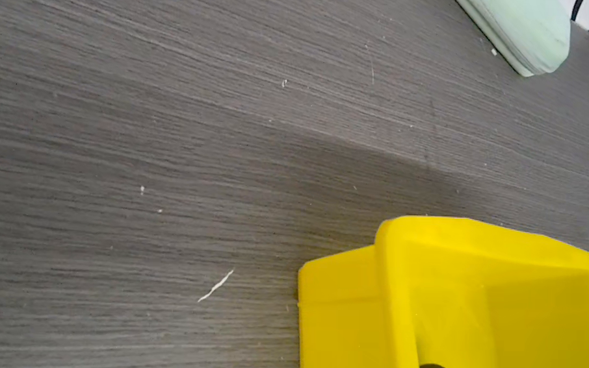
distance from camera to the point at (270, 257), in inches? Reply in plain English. In this image, the depth of the point at (270, 257) is roughly 9.4 inches.
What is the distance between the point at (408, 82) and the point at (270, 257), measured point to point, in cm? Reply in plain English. The direct distance between the point at (408, 82) and the point at (270, 257) works out to 20.1 centimeters.
